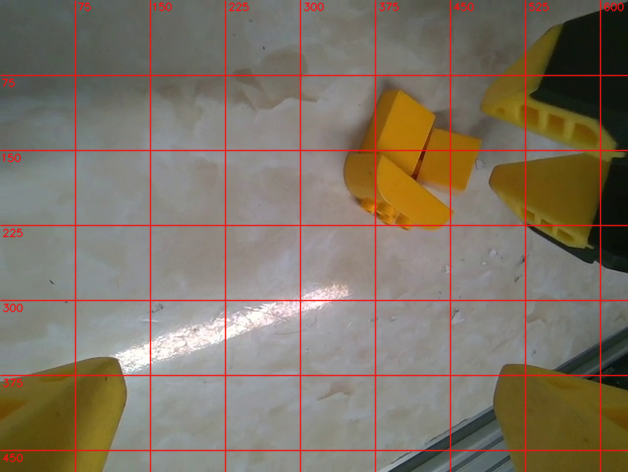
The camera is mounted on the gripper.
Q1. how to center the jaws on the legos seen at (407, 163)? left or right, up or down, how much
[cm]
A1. 5.6 to the right; 1.4 up

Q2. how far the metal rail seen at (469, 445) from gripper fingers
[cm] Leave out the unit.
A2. 32.1

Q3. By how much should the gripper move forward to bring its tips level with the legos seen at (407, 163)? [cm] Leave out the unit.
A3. 15.1

